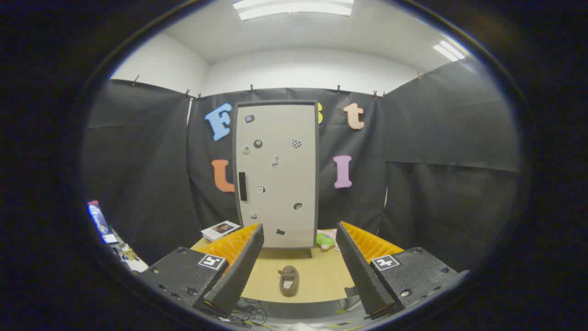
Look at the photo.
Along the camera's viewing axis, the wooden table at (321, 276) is 55.3 cm out.
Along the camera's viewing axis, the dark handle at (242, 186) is 62.8 cm out.
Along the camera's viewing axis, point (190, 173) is 113.4 cm out.
